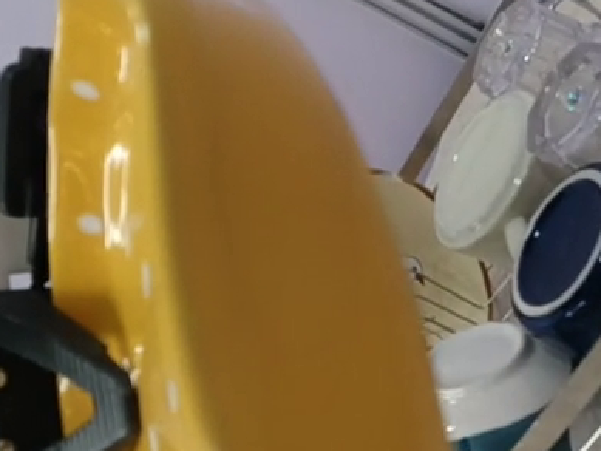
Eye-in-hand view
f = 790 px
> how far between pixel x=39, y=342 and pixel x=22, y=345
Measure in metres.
0.008 m
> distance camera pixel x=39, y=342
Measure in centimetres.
19.9 cm
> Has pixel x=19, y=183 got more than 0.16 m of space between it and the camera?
Yes
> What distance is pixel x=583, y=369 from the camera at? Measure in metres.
0.287 m
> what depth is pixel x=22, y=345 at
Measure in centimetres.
20.4 cm
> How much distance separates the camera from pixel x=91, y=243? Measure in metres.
0.194 m
